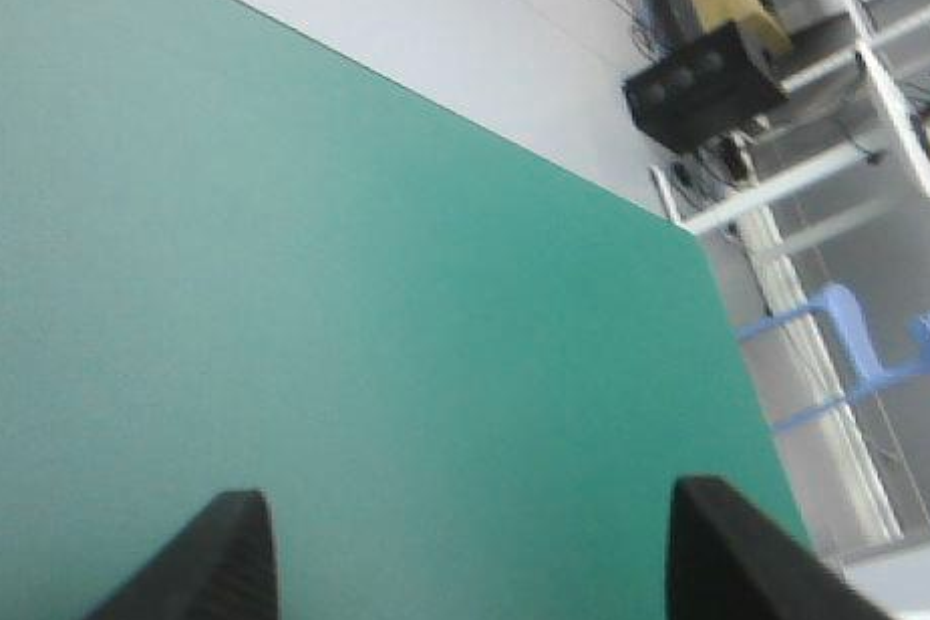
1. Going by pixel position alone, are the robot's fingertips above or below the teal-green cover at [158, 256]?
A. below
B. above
A.
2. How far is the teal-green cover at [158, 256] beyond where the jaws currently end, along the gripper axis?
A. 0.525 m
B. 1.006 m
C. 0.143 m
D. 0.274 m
D.
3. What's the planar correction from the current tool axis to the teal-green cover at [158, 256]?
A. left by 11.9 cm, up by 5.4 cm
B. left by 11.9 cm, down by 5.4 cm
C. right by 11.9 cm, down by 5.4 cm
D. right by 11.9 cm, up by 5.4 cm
B.
